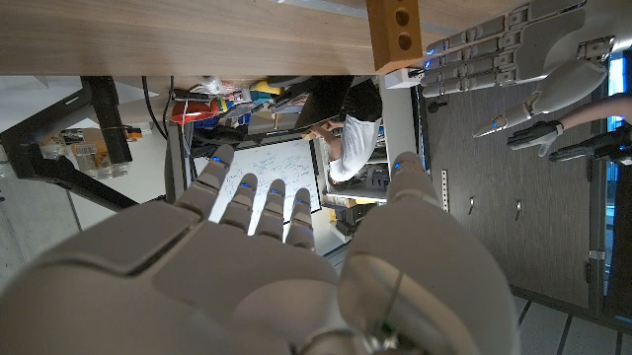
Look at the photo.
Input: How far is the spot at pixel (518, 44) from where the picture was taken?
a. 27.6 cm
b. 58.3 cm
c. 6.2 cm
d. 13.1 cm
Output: a
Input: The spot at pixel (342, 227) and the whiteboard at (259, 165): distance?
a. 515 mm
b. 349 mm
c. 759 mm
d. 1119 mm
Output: d
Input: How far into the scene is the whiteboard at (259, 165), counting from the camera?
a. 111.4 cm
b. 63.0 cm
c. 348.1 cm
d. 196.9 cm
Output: d
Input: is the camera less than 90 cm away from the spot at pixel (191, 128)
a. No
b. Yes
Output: a
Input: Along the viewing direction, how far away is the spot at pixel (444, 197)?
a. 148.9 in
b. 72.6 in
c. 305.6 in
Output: b
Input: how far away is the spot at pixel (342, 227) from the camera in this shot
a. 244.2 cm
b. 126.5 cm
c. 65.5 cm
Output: a
